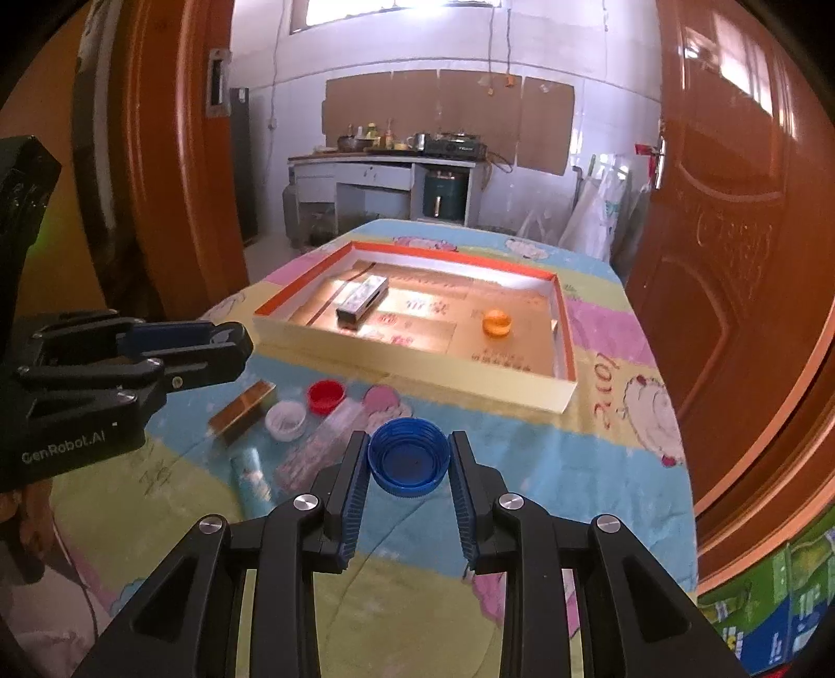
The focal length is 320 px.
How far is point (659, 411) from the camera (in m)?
0.24
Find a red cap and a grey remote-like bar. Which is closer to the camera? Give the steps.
Red cap: pixel (325, 395), depth ~ 24.4 cm
Grey remote-like bar: pixel (362, 300), depth ~ 33.7 cm
Compare the depths: 24.4 < 33.7
Closer: red cap
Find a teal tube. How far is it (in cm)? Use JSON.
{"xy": [251, 476], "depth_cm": 17.7}
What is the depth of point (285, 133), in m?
2.08
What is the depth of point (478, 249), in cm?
54.1
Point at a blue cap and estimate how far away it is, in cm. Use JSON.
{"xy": [408, 462], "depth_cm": 11.6}
